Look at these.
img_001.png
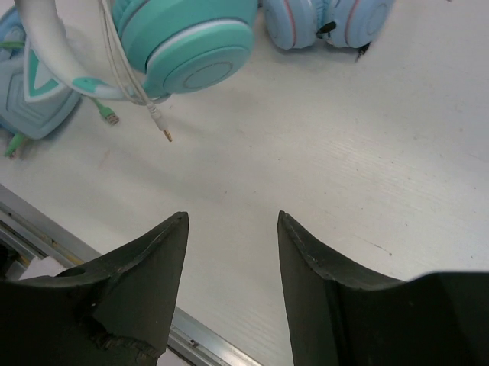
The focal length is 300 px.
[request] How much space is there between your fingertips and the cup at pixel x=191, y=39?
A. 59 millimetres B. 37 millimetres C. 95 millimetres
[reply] C
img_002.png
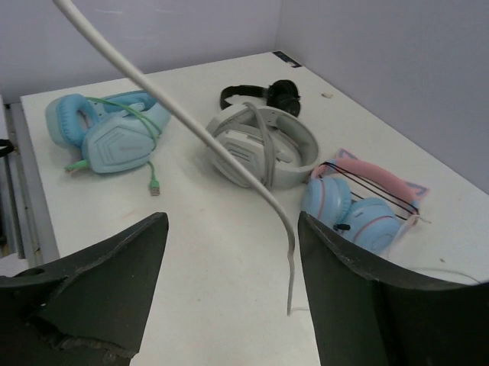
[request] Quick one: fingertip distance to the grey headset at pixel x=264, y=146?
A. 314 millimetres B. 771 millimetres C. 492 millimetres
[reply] A
